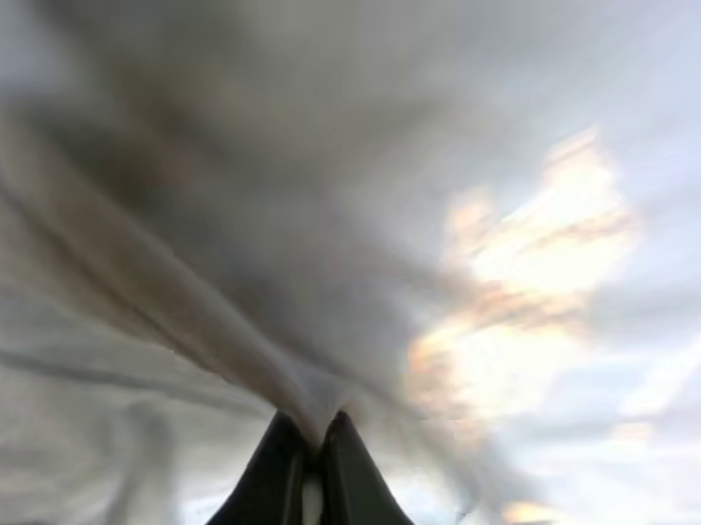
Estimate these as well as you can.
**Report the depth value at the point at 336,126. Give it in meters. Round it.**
Approx. 0.12 m.

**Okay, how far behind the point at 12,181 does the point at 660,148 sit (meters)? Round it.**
Approx. 0.03 m.

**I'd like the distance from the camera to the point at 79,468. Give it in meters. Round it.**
Approx. 0.14 m.

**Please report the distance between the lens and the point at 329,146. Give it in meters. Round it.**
Approx. 0.12 m.

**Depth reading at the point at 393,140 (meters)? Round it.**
Approx. 0.12 m.

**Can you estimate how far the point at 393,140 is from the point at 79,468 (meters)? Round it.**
Approx. 0.13 m.

